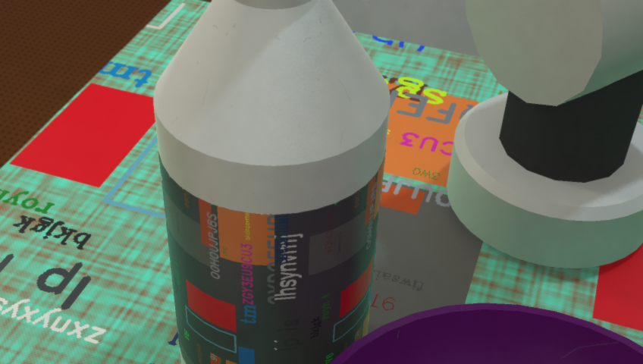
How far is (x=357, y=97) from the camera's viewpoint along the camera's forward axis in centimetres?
24.1

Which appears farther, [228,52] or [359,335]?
[359,335]

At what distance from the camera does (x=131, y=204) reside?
1.311 ft

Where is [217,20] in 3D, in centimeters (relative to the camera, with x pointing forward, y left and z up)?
(23.4, 2.8, 4.3)

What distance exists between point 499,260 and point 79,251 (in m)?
0.181

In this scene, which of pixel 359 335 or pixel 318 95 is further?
pixel 359 335

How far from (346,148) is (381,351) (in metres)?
0.086

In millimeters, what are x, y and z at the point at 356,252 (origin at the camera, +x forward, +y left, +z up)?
(270, -11, -22)

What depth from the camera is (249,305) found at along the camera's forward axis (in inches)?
10.54

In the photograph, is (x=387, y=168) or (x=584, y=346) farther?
(x=387, y=168)

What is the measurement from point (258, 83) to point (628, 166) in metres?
0.210

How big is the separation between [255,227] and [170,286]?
0.416ft

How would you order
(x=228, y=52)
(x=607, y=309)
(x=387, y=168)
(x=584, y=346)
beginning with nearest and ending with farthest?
(x=228, y=52) → (x=584, y=346) → (x=607, y=309) → (x=387, y=168)

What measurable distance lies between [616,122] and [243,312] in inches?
6.89

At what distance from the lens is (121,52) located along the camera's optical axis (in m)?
0.499

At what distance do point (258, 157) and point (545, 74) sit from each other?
142mm

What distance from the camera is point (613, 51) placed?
303 millimetres

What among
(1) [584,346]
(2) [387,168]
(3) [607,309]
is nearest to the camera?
(1) [584,346]

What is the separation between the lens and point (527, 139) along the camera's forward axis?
0.366m

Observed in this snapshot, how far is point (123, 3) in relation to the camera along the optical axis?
75.11 inches

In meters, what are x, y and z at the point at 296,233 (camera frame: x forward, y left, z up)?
(0.249, 0.007, -0.015)

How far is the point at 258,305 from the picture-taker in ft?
0.875

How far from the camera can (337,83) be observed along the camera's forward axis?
23.6 centimetres
